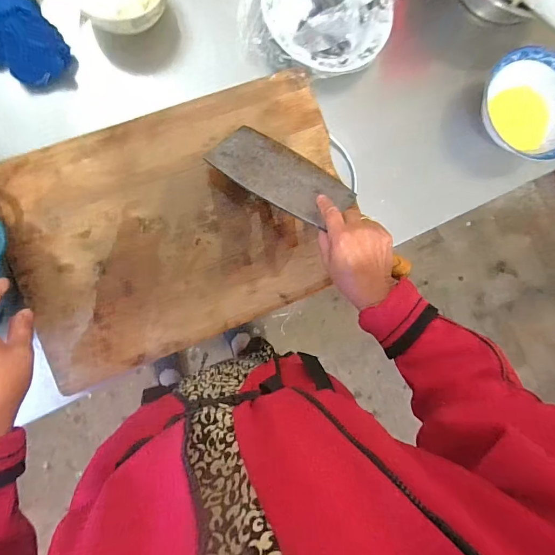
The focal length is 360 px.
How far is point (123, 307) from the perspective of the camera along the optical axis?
50.9 cm

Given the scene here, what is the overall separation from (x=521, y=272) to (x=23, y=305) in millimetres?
1635

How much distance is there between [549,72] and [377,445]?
65.1cm

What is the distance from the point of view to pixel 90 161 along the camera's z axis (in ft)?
1.641

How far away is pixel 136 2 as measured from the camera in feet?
1.624

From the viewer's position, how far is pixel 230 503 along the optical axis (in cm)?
25.8

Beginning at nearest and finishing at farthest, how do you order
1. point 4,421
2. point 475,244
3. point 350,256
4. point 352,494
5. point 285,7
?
point 352,494 → point 4,421 → point 350,256 → point 285,7 → point 475,244

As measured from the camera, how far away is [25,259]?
0.486m

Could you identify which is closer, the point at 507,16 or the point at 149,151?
the point at 149,151

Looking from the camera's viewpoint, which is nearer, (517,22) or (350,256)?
(350,256)

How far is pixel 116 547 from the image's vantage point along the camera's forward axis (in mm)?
233

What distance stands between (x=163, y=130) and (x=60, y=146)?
0.484ft

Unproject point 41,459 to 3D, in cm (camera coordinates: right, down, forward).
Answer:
(-77.2, 58.8, 119.3)

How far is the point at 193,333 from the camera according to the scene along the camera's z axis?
20.44 inches

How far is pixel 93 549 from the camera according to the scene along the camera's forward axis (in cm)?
23.7

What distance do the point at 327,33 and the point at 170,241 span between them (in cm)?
39.6

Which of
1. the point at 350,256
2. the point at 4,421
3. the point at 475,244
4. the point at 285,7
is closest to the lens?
the point at 4,421

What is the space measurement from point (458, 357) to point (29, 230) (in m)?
0.557

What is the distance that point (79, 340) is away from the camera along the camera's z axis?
0.494 metres

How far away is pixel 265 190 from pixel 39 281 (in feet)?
1.089

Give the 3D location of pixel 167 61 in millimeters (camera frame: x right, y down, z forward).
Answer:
(-195, -381, 611)

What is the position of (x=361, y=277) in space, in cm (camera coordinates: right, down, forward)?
(9.7, -0.1, 42.1)
